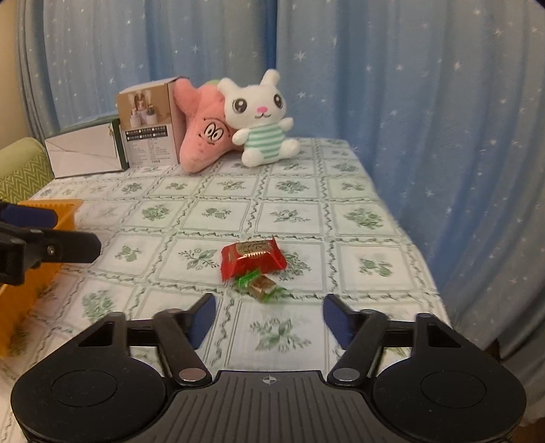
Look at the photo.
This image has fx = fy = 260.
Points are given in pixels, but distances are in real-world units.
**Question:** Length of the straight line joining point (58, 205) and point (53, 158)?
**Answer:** around 0.373 metres

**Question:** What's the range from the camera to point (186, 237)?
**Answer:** around 0.331 metres

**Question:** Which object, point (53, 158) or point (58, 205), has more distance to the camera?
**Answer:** point (53, 158)

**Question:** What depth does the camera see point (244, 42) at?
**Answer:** around 0.551 metres

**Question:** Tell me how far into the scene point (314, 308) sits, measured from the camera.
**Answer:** around 0.239 metres

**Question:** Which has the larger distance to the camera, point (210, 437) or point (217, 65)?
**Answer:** point (217, 65)

